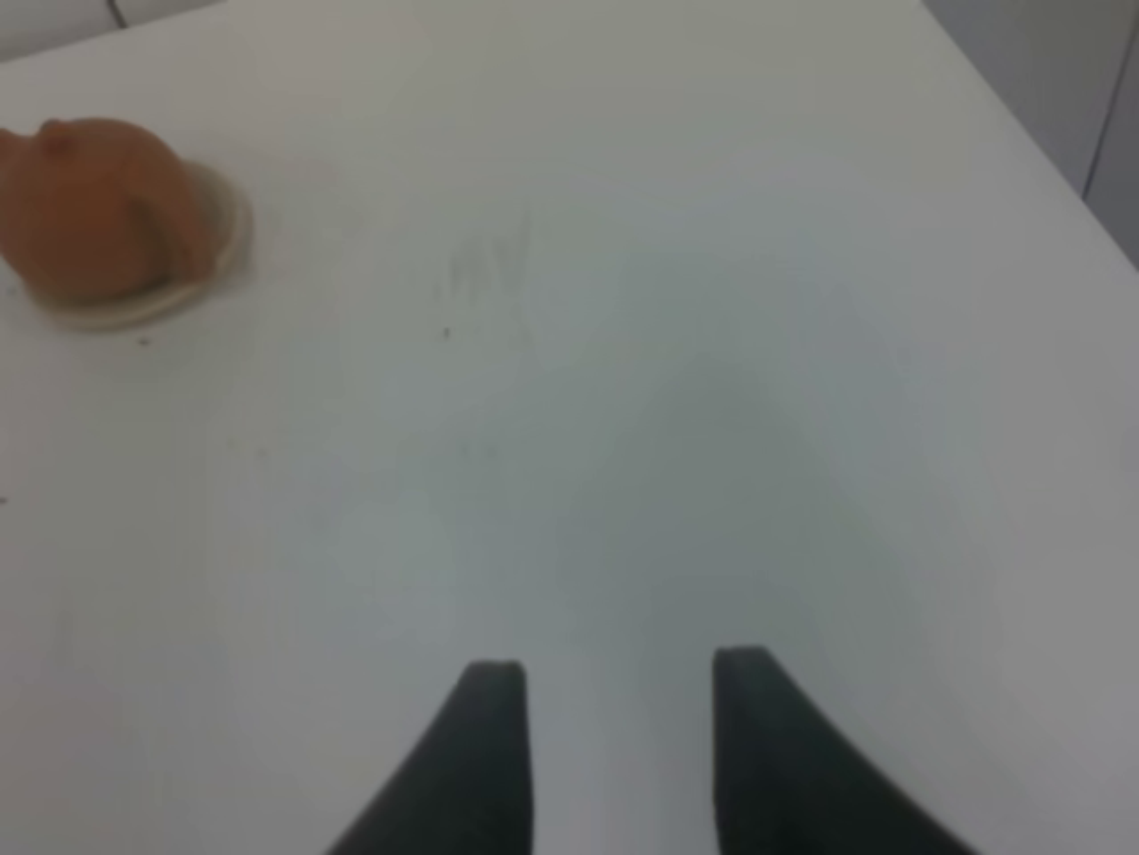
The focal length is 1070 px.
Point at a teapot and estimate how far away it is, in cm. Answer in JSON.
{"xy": [98, 223], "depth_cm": 47.2}
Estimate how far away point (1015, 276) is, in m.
0.450
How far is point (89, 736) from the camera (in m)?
0.388
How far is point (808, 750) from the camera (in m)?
0.092
